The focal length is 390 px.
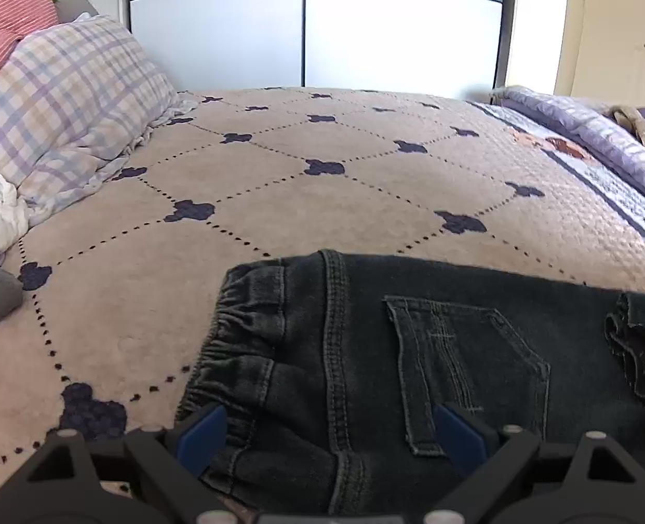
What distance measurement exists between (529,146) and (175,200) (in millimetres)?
733

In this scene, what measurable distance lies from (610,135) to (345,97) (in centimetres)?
70.8

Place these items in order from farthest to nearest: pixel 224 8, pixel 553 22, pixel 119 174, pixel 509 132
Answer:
pixel 553 22, pixel 224 8, pixel 509 132, pixel 119 174

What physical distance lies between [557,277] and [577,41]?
8.340 ft

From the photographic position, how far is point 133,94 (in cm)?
68.5

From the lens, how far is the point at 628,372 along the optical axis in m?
0.22

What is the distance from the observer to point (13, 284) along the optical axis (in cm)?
28.4

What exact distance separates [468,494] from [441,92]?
5.978ft

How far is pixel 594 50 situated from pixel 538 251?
234.8 cm

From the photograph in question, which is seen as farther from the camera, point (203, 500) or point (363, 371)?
point (363, 371)

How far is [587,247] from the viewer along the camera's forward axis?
15.72 inches

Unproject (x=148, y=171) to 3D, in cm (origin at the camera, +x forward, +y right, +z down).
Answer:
(56.3, -27.3, -15.0)

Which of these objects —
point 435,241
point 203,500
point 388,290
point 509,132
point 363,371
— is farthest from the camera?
point 509,132

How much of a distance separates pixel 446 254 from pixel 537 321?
0.410 feet

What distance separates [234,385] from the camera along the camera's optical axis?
17.0 centimetres

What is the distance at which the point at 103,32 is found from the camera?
0.65 meters

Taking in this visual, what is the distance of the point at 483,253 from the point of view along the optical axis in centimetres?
36.9

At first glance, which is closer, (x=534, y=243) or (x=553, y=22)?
(x=534, y=243)

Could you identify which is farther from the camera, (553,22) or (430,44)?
(553,22)

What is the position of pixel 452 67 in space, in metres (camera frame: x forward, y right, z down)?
(1.531, 0.571, -0.899)

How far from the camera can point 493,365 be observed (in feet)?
0.71

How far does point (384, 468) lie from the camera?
0.536 feet

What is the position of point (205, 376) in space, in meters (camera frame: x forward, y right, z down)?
(0.171, -0.055, 0.053)
